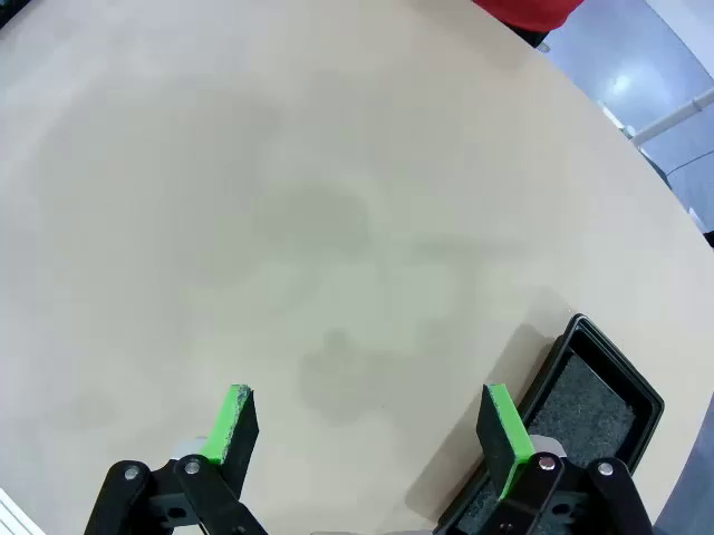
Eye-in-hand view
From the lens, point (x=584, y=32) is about 148.0 centimetres away.
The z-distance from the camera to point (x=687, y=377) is 30.1 centimetres.
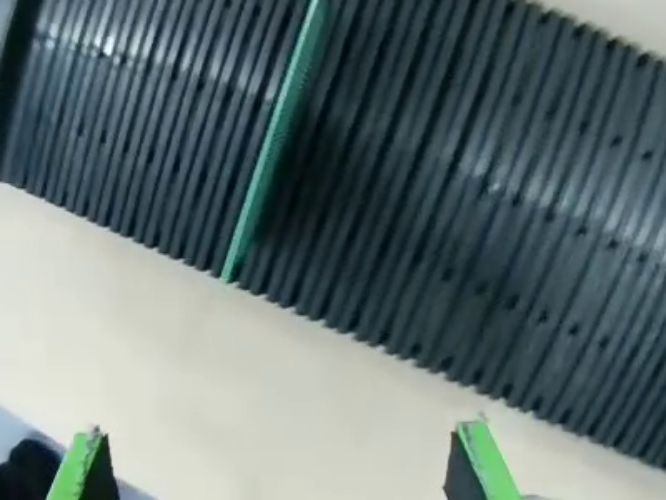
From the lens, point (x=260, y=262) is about 29.4 centimetres away.
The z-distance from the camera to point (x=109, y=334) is 34.5 centimetres.
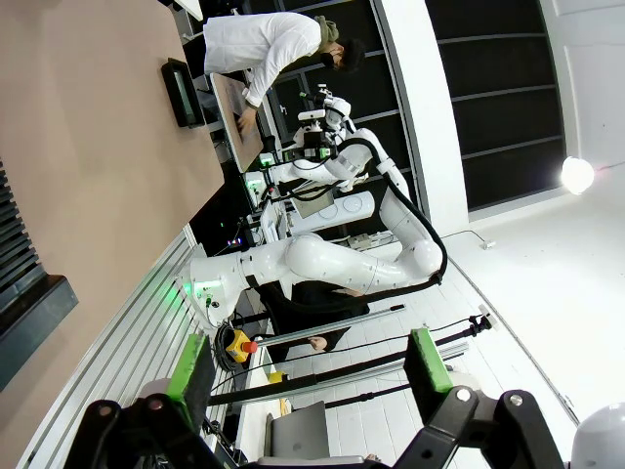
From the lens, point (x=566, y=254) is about 353.9 centimetres away.
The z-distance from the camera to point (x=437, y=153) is 456.6 centimetres.
